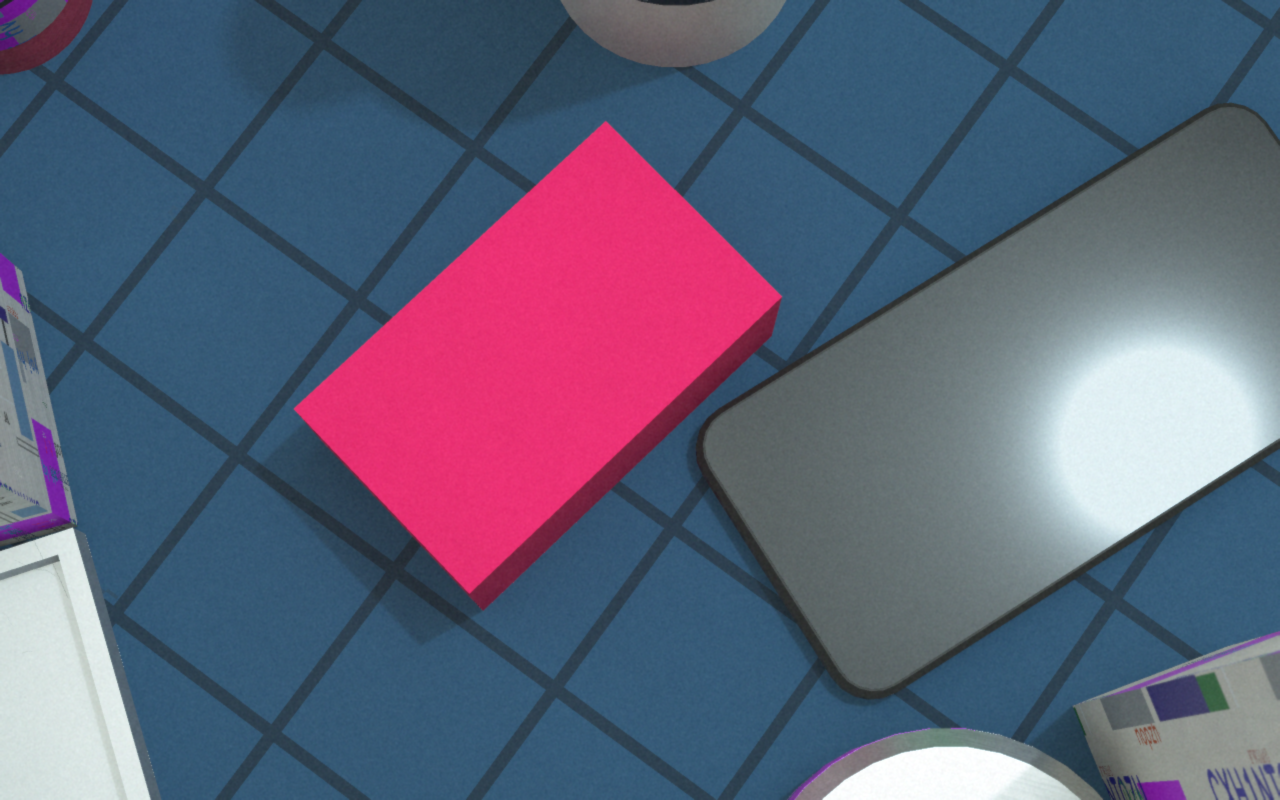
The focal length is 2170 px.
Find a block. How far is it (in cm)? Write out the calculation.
Location: (543, 364)
Edge pixels: (388, 509), (699, 214)
Apparent size = √((699 - 388)² + (509 - 214)²) = 429 px
Physical size ≈ 9.2 cm
Depth = focal length × physical size / apparent size = 2170 × 9.2 / 429 = 46.5 cm
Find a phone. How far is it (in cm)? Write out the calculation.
Location: (1018, 409)
Edge pixels: (960, 259), (1137, 538)
Apparent size = √((1137 - 960)² + (538 - 259)²) = 330 px
Physical size ≈ 7.4 cm
Depth = focal length × physical size / apparent size = 2170 × 7.4 / 330 = 48.7 cm
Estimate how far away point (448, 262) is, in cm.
50.5
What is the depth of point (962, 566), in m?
0.48
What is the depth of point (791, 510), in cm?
48.6
